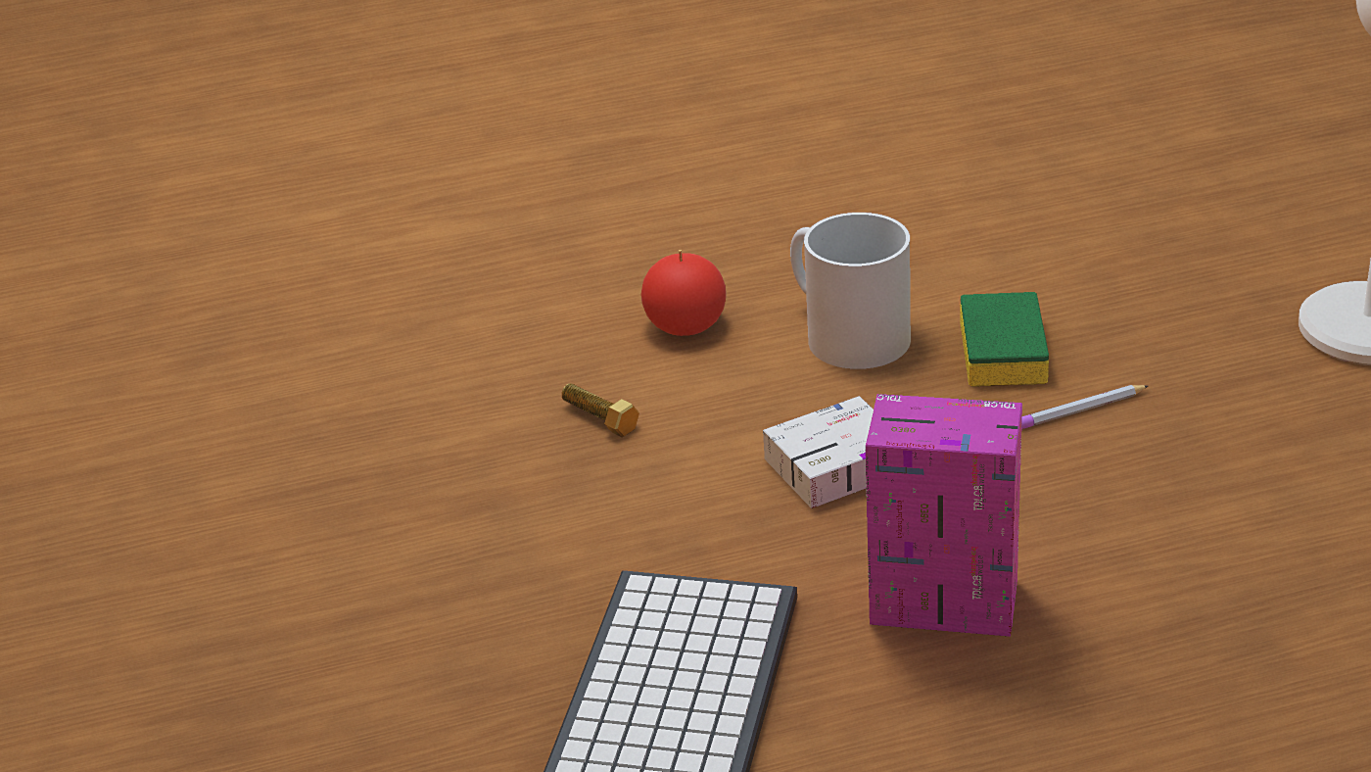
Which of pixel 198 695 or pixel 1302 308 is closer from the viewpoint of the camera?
pixel 198 695

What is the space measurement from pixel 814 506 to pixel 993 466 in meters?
0.241

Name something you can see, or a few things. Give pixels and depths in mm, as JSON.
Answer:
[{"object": "box", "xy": [822, 451], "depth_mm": 1576}]

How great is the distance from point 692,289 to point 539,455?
8.04 inches

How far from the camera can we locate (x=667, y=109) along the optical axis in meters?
2.141

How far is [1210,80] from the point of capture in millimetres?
2109

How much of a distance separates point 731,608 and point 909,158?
0.708 metres

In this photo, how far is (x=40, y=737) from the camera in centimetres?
141.4

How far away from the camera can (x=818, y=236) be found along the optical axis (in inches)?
67.96

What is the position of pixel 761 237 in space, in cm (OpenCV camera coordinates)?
(7.1, -13.8, 190.9)

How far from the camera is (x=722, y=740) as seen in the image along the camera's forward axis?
1342 millimetres

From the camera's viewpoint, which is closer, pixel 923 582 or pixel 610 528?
pixel 923 582

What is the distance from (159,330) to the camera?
184.6 cm

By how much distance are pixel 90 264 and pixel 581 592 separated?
0.718m

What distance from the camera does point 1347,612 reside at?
1.427m

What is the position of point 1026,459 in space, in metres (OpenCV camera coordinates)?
(0.265, 0.058, 1.598)

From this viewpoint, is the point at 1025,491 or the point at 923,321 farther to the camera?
the point at 923,321

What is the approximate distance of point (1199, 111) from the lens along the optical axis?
6.746 ft
